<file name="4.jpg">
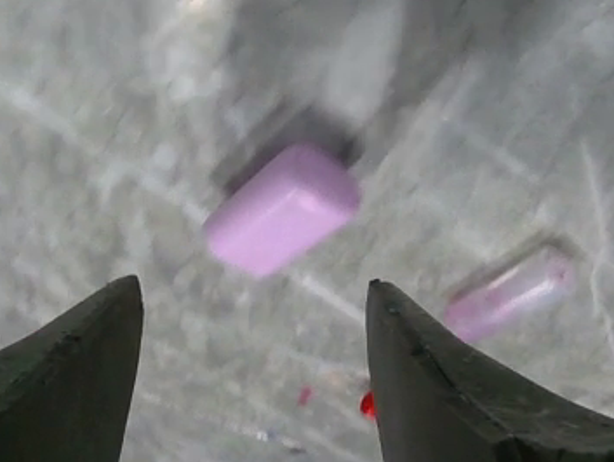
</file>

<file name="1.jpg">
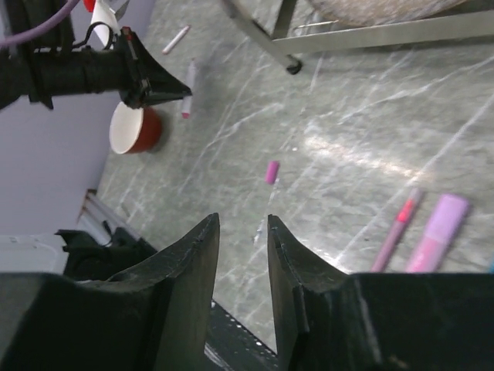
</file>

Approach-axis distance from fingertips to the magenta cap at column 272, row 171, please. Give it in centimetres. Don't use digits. twenty centimetres
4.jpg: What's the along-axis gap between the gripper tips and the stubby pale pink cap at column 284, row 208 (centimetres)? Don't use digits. two centimetres
